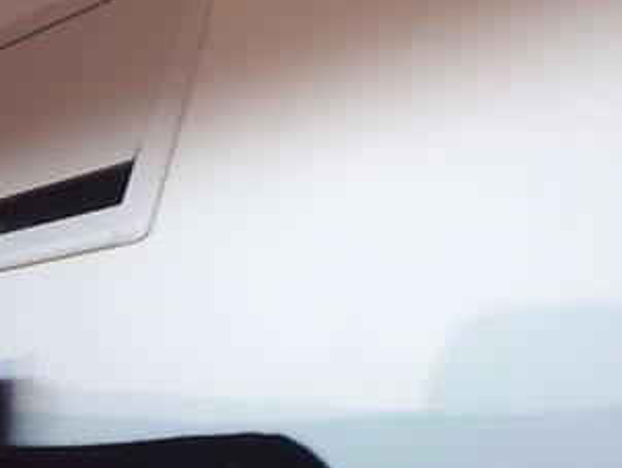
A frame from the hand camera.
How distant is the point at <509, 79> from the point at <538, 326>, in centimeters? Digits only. 6.1
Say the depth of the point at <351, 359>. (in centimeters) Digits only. 20.9
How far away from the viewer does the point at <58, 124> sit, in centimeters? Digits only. 34.2
